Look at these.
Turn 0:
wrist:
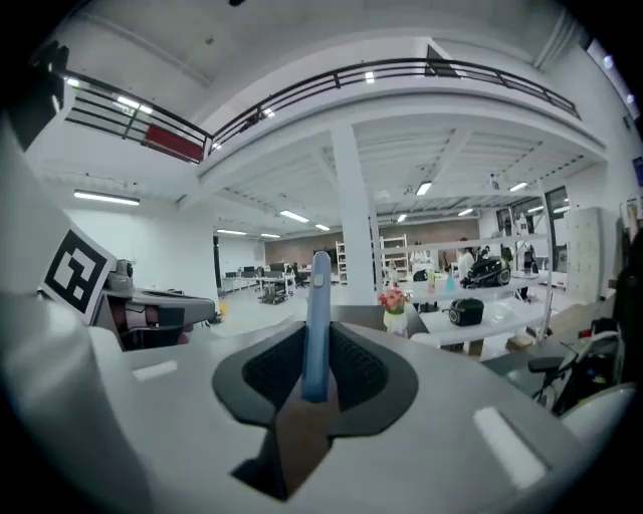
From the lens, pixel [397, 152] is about 1.8 m away.
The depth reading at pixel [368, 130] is 1.2 m.
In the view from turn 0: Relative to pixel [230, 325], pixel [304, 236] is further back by 2.2 m.
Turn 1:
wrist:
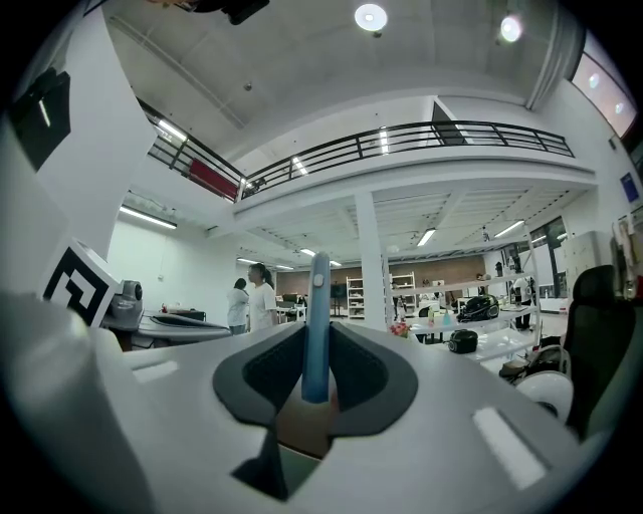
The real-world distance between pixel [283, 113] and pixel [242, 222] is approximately 2.8 m.
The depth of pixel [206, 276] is 3.1 m.
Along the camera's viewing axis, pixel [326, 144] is 2.3 m out.
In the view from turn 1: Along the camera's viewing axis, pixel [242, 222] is 2.5 m out.
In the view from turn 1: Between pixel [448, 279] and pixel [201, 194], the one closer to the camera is pixel [201, 194].
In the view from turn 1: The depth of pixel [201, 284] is 3.0 m.
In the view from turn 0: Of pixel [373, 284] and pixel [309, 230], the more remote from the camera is pixel [309, 230].
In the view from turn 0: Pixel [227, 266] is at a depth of 4.6 m.
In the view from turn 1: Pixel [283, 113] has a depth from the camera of 2.8 m.
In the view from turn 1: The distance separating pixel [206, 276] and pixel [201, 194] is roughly 2.0 m.
